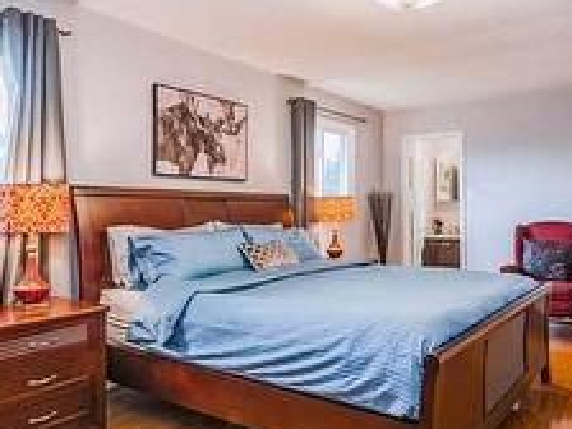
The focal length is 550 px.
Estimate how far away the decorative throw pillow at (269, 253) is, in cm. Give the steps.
Edges: (243, 257), (295, 252)
Actual size ≈ 33.3 cm
Size in pixels = √((295 − 243)² + (257 − 252)²) = 52 px
Distance = focal length × actual size / size in pixels = 550 × 33.3 / 52 = 352.2 cm
